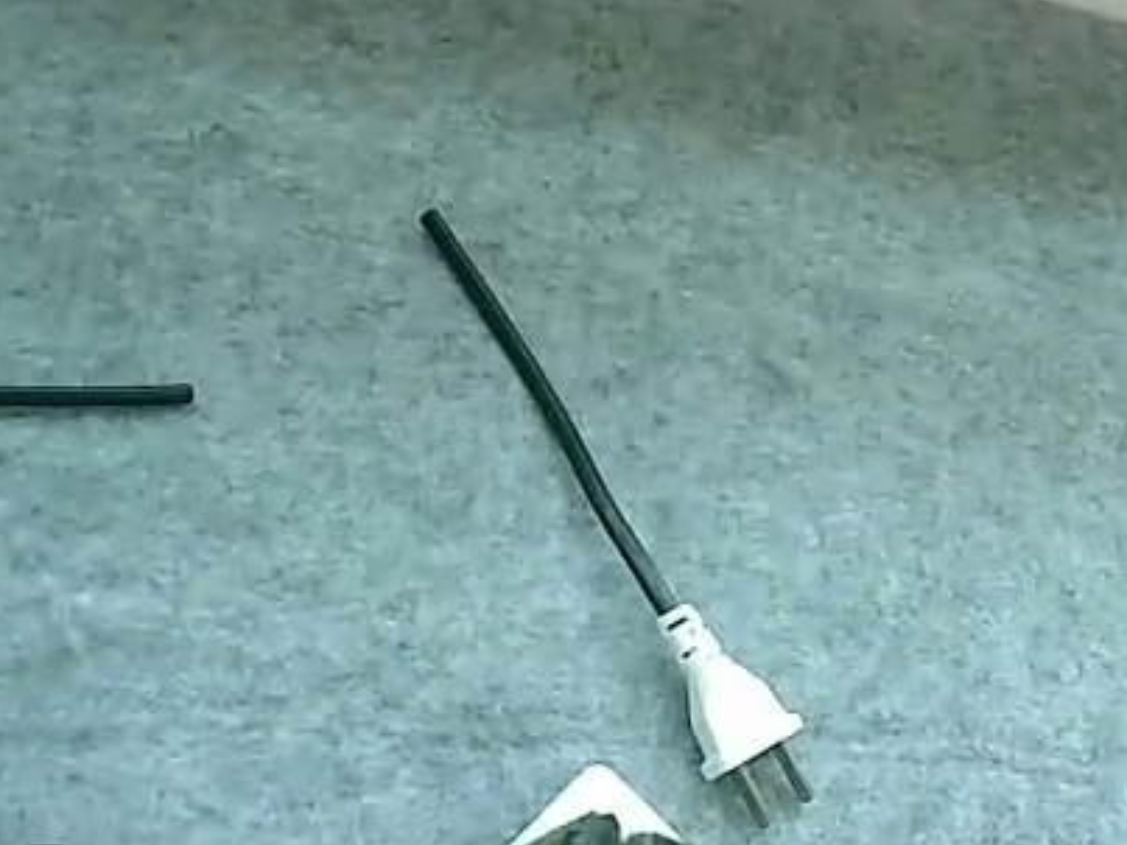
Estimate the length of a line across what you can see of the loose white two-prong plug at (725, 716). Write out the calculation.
True size ≈ 2.1 cm
Opposite edges: (699, 741), (765, 680)
Size in pixels = √((765 − 699)² + (741 − 680)²) = 90 px
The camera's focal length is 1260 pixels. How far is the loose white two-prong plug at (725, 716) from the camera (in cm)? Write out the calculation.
Distance = focal length × true size / size in pixels = 1260 × 2.1 / 90 = 29.4 cm
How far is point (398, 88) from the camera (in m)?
0.35
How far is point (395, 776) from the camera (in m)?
0.27
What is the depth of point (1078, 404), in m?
0.38
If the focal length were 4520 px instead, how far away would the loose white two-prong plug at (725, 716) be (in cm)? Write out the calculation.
Distance = focal length × true size / size in pixels = 4520 × 2.1 / 90 = 105.5 cm
